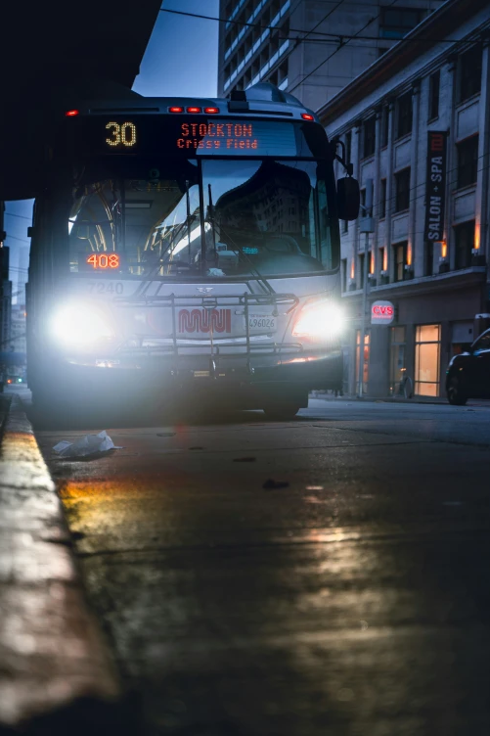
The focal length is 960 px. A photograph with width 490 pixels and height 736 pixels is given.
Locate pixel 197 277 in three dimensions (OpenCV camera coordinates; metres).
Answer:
(-0.53, -1.00, 10.57)

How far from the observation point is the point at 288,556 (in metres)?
3.26

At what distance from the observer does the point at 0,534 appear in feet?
11.6

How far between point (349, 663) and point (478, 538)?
5.00 ft

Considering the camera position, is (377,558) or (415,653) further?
(377,558)

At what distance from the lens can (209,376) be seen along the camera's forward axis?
10.5 meters

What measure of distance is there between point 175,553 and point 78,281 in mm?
7408

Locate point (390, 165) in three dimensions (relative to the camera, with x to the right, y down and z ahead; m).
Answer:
(6.24, -8.64, 40.97)

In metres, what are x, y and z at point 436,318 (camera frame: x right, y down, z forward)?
(7.27, -1.87, 36.29)

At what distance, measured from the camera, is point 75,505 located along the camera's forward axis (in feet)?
14.3

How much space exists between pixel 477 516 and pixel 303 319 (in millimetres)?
6899

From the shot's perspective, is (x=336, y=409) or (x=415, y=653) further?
(x=336, y=409)

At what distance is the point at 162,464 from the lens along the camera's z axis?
610 cm

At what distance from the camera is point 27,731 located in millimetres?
1743

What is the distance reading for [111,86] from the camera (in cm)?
1749

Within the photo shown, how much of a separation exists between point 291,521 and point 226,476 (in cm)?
157

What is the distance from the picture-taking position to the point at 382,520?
3.92m

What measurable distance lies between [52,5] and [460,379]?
42.7 feet

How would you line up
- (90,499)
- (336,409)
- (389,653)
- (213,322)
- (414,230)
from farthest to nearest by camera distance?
(414,230), (336,409), (213,322), (90,499), (389,653)

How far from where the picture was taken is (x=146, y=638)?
232 cm

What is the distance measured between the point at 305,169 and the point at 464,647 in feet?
30.2

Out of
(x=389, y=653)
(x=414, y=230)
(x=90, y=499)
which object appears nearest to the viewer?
(x=389, y=653)

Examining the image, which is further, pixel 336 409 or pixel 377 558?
pixel 336 409
